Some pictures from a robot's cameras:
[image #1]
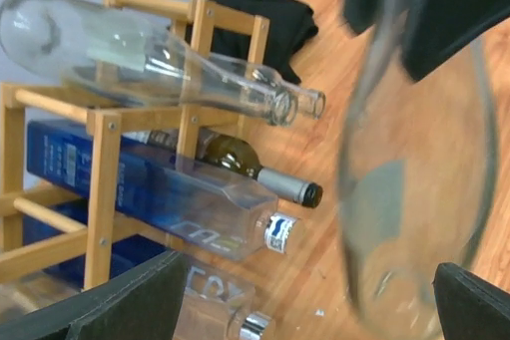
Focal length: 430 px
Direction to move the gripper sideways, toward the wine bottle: left.
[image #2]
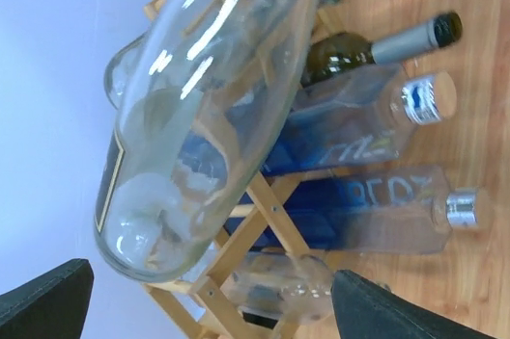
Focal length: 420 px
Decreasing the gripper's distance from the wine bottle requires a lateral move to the right.
